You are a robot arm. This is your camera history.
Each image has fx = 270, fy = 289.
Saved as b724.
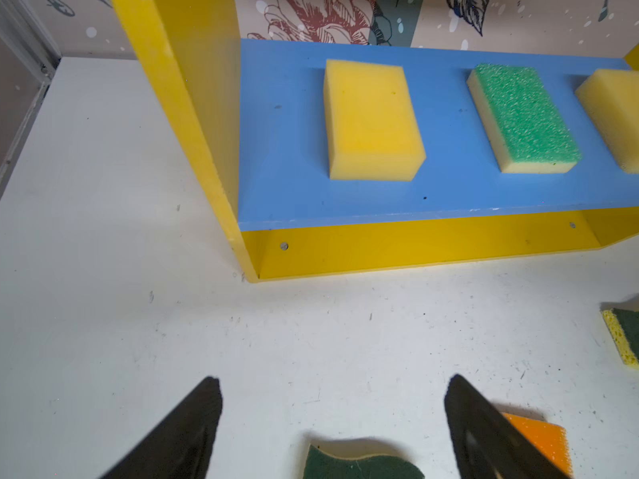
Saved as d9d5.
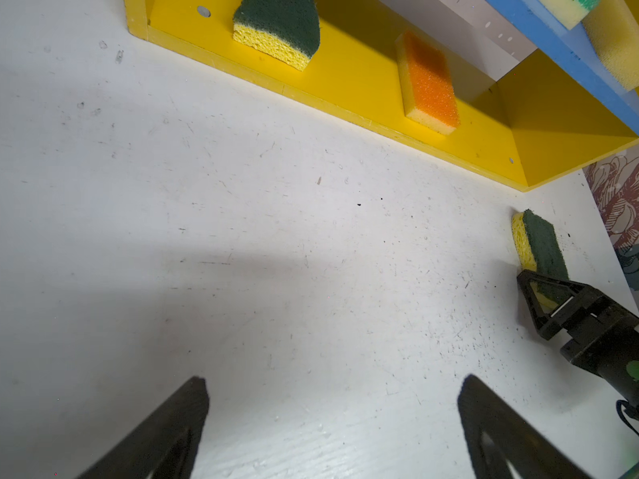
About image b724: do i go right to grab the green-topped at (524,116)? Yes.
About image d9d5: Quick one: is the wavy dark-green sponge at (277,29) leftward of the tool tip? Yes.
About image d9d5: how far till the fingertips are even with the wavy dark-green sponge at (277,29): Around 20.1 centimetres.
